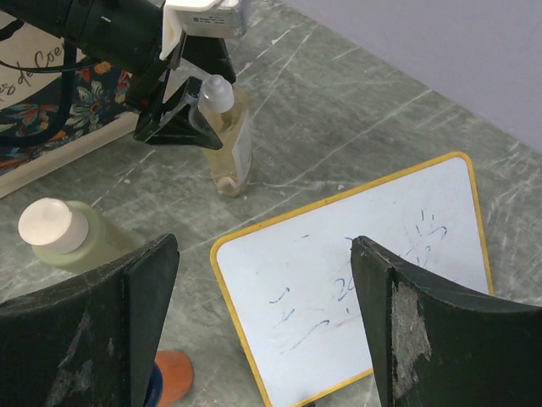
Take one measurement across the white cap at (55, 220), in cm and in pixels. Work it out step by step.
Physical size ≈ 4.7 cm
Opposite edges: (45, 249), (62, 201)
Apparent size = √((62 − 45)² + (249 − 201)²) = 51 px
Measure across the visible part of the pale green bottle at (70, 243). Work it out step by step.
Physical size ≈ 6.7 cm
Opposite edges: (54, 266), (95, 209)
Apparent size = √((95 − 54)² + (266 − 209)²) = 70 px
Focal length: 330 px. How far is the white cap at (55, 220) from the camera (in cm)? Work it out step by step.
Depth = focal length × physical size / apparent size = 330 × 4.7 / 51 = 30.4 cm
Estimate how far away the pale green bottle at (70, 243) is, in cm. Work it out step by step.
Depth = focal length × physical size / apparent size = 330 × 6.7 / 70 = 31.6 cm
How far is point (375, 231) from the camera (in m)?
0.351
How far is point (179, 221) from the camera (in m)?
0.470
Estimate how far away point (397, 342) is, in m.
0.096
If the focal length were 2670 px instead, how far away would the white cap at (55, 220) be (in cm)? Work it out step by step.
Depth = focal length × physical size / apparent size = 2670 × 4.7 / 51 = 246.1 cm
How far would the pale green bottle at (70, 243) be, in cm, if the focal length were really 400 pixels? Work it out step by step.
Depth = focal length × physical size / apparent size = 400 × 6.7 / 70 = 38.3 cm
